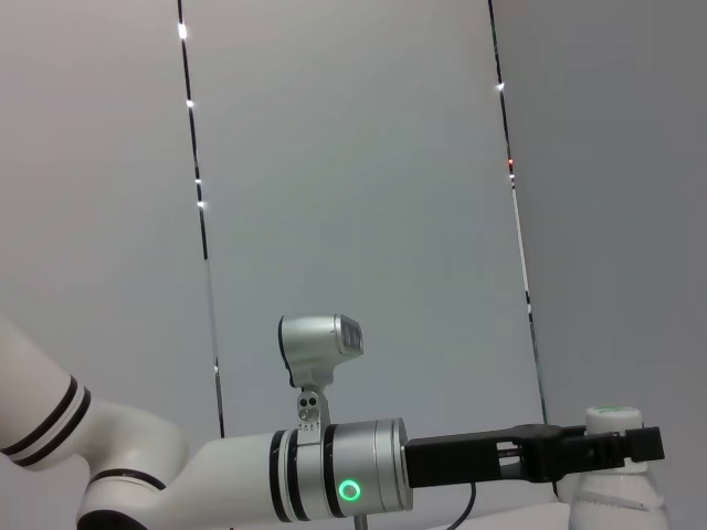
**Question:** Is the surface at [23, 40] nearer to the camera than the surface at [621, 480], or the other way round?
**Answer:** the surface at [621, 480]

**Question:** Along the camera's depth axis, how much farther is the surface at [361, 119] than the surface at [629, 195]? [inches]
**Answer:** ~5.8in

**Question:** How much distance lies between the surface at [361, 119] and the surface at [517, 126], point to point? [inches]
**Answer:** ~7.9in

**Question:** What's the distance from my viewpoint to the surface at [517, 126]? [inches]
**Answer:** ~33.7in

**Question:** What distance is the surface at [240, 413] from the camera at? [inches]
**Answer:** ~30.3in

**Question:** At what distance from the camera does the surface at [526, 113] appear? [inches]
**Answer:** ~32.9in

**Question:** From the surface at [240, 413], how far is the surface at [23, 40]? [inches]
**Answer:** ~18.8in

